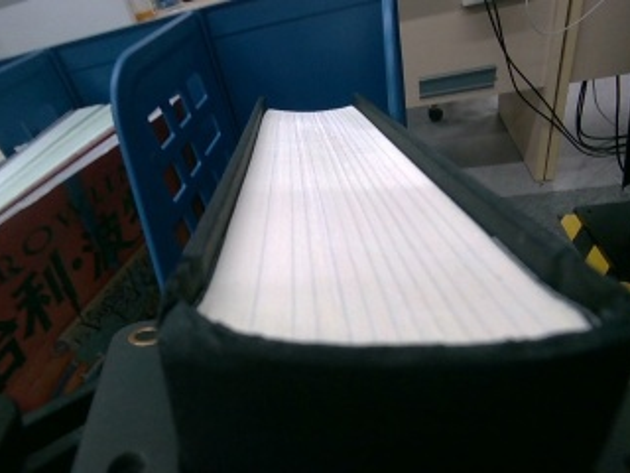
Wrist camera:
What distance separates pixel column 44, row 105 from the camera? Around 7.7 in.
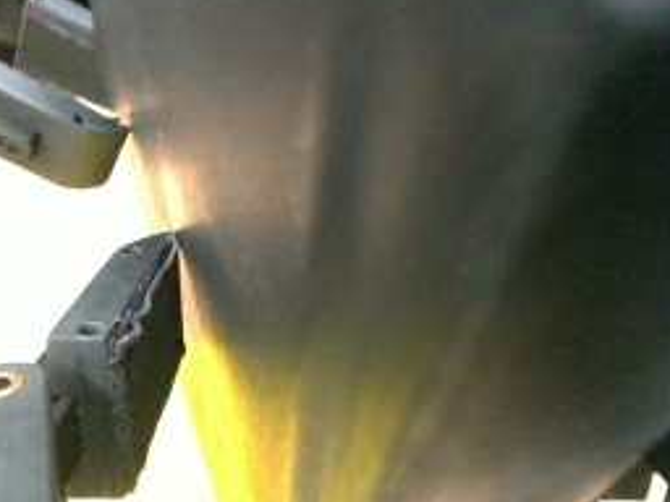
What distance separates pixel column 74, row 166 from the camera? Around 5.3 in.
